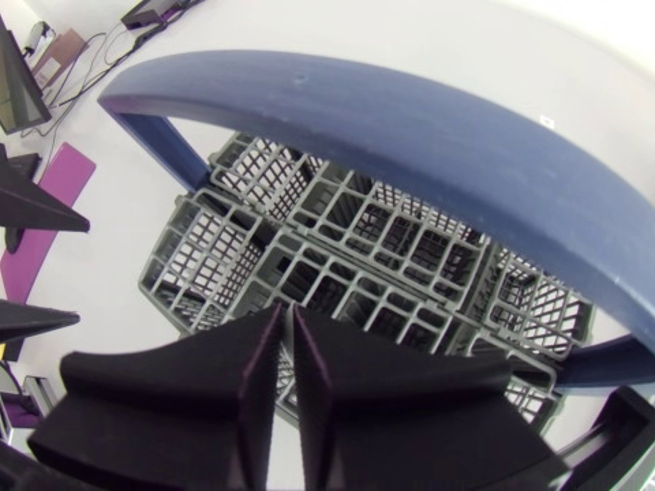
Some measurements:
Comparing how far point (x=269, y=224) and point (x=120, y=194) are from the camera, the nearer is point (x=269, y=224).
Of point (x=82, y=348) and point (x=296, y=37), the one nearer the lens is point (x=82, y=348).
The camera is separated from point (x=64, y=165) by 44.5 cm.
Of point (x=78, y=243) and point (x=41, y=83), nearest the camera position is point (x=78, y=243).
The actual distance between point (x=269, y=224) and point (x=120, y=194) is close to 33.8 cm.
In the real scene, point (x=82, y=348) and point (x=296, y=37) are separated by 54.1 cm, point to point.
